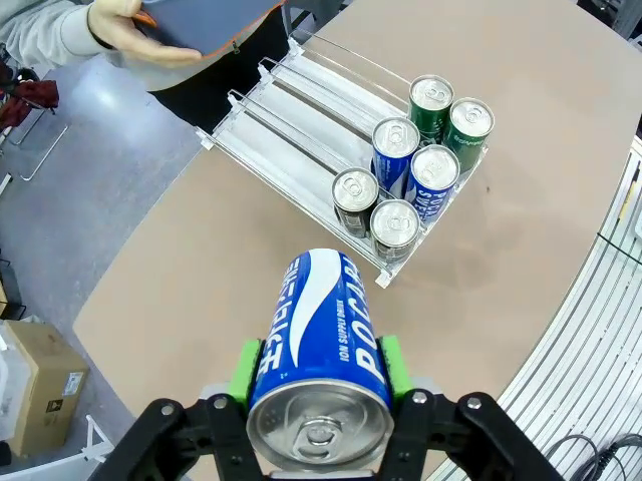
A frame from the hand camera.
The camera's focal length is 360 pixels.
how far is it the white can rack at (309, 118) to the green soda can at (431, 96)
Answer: 22.8cm.
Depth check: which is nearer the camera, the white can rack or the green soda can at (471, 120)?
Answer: The green soda can.
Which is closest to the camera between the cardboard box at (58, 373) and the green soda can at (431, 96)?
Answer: The green soda can.
